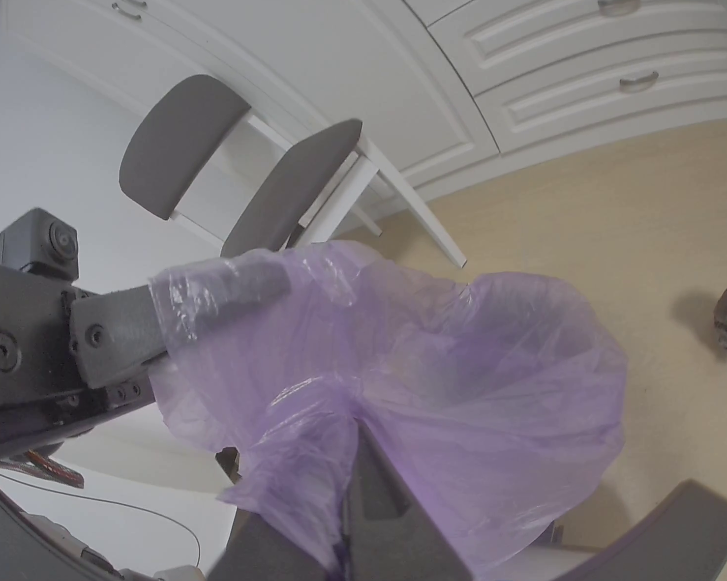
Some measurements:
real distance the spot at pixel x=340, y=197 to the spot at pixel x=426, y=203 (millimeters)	517
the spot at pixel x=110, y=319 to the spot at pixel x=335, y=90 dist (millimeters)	679
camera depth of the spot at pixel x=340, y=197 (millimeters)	403
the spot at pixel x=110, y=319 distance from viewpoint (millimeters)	51
